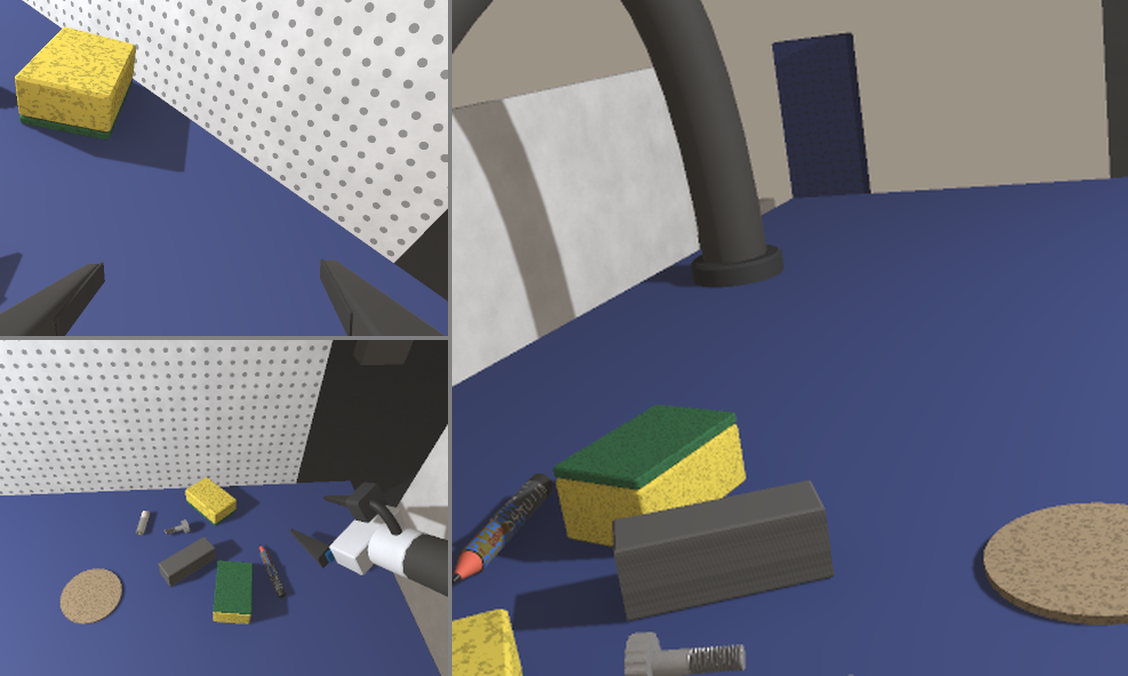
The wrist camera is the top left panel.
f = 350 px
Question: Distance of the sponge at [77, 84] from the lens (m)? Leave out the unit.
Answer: 0.221

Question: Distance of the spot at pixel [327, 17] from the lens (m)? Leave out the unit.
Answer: 0.491

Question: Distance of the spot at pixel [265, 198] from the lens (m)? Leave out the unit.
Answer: 0.241

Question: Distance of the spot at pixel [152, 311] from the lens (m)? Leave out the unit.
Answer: 0.164

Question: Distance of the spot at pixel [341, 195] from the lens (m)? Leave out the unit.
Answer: 0.596

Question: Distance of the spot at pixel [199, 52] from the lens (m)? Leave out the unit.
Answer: 0.661

